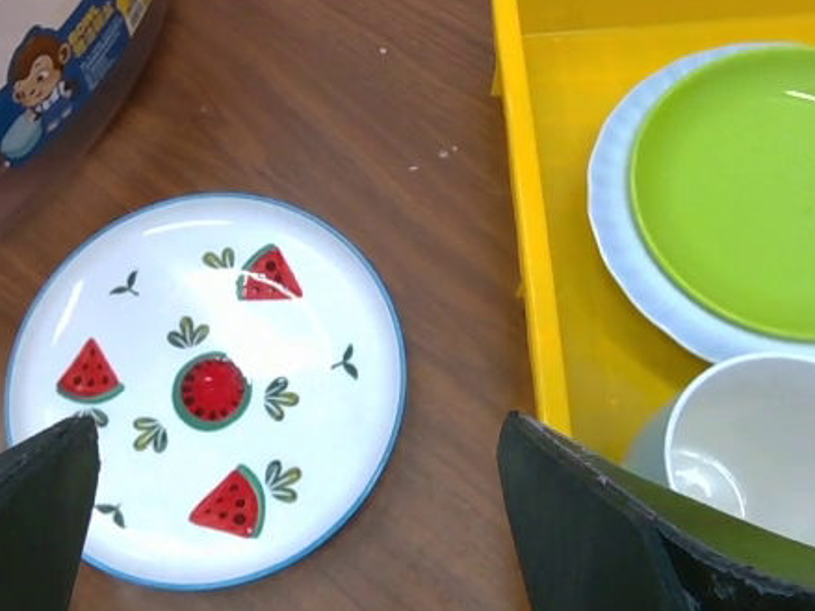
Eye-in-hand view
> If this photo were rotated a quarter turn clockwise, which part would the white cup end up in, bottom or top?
bottom
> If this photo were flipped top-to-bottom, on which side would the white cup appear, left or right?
right
